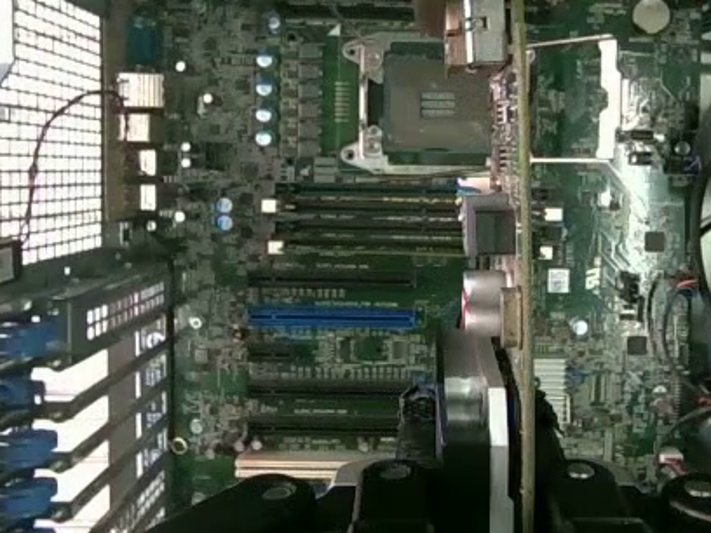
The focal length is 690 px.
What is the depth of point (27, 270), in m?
0.270
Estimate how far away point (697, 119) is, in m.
0.370
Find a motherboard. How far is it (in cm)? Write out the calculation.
Location: (326, 152)
Edge pixels: (135, 221), (683, 188)
Size in the image = √((683 - 135)² + (221 - 188)²) = 549 px
Actual size ≈ 29.6 cm
Depth = focal length × actual size / size in the image = 690 × 29.6 / 549 = 37.2 cm
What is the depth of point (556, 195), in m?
0.373
